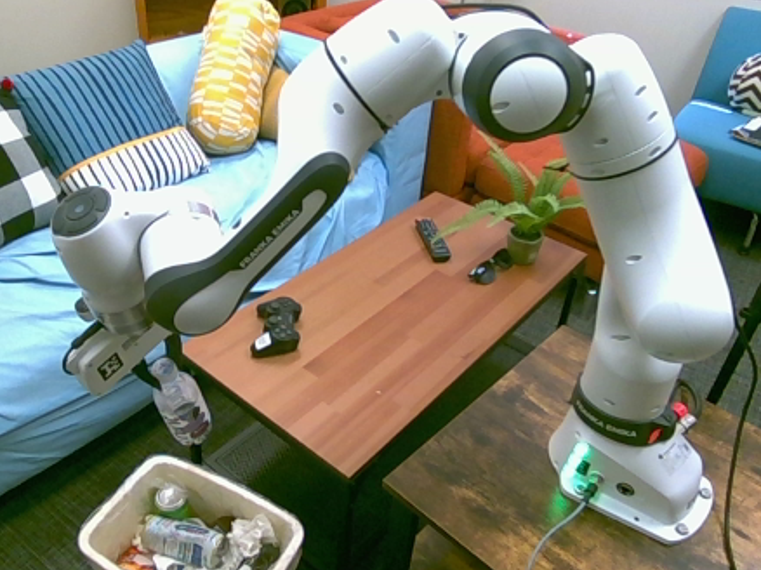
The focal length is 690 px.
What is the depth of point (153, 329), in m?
0.887
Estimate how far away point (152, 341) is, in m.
0.896
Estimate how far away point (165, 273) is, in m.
0.701
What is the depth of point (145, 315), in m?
0.819
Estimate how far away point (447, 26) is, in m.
0.656
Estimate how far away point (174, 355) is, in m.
0.963
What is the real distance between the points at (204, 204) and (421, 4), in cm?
31.2
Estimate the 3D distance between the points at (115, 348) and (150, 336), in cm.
5.2
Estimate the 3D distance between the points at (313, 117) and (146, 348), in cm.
39.9
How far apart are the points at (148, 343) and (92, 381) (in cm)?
8.5
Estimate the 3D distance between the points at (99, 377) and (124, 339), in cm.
5.5
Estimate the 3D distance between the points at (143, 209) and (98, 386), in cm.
25.4
